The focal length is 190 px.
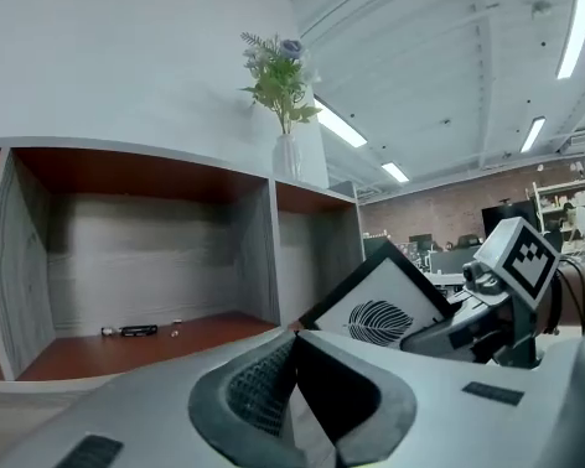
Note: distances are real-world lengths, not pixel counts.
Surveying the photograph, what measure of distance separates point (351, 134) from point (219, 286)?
2.28m

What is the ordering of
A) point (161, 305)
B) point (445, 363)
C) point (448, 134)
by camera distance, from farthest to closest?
point (448, 134), point (161, 305), point (445, 363)

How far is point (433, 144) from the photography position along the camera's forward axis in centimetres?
292.2

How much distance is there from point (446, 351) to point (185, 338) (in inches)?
12.27

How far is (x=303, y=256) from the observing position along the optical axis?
47.5cm

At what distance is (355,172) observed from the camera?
4.07m

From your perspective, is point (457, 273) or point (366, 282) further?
point (457, 273)

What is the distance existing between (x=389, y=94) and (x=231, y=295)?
2746mm

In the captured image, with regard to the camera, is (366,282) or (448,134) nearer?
(366,282)

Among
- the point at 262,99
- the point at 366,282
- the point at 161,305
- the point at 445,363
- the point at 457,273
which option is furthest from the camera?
the point at 457,273

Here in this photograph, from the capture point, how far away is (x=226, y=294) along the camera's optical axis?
33.3cm

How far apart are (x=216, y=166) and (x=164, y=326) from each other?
0.25m

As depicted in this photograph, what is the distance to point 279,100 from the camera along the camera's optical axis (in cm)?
33.4

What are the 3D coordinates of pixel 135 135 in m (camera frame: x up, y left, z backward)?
(0.170, 0.266, -0.247)

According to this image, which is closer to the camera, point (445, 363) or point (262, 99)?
point (445, 363)

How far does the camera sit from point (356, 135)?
204.8 cm

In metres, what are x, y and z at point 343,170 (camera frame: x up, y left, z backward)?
(1.403, -1.118, -3.926)

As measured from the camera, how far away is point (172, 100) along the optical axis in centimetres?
29.5

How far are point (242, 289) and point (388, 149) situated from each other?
383.5 cm

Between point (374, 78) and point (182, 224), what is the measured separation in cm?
244.5

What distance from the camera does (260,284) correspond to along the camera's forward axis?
285mm

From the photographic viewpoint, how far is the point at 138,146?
15.5 centimetres

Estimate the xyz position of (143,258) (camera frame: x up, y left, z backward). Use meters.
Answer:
(-0.035, 0.231, -0.246)
